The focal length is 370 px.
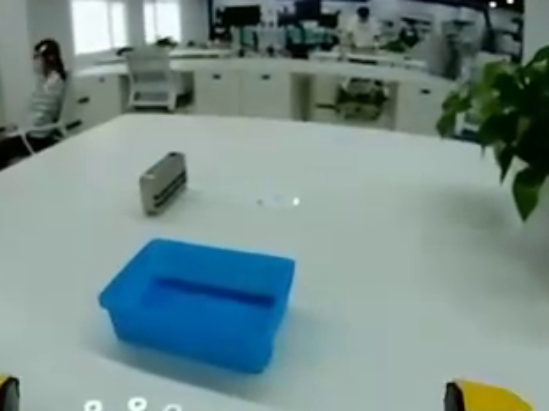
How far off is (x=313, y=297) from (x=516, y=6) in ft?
19.992

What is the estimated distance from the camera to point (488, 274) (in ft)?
1.464

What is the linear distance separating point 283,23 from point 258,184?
534.4 centimetres

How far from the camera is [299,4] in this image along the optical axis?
5099 mm

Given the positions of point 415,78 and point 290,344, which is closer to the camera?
point 290,344

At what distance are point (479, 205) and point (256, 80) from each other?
7.564 ft

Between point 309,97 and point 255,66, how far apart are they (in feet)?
2.540

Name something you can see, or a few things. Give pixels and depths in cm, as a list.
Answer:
- blue container (198,304): 38.9 cm

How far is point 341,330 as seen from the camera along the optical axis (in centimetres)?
36.4

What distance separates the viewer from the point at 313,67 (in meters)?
2.776

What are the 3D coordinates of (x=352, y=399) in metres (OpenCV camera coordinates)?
(0.071, 0.166, 0.287)

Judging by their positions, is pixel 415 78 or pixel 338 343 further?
pixel 415 78

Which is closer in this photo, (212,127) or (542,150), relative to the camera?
(542,150)

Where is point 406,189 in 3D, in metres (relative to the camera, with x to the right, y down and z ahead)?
(0.255, -0.030, 0.686)

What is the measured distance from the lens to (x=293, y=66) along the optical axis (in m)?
2.822

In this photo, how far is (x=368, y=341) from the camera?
349mm

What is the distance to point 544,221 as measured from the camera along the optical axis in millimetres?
577

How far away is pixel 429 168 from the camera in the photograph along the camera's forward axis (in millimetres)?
794
